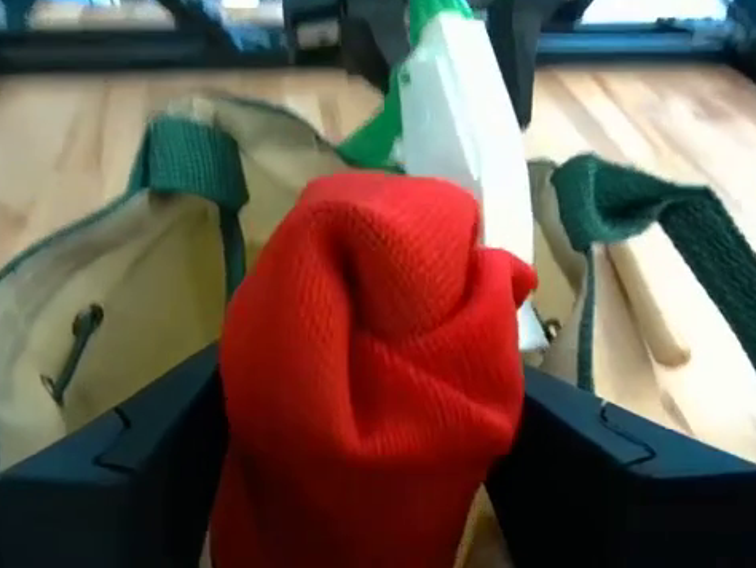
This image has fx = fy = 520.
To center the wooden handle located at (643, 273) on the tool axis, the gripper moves 7 inches right and 2 inches down.
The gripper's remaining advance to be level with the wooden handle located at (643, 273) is 7 inches.
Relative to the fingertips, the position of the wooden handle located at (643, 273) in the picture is higher.
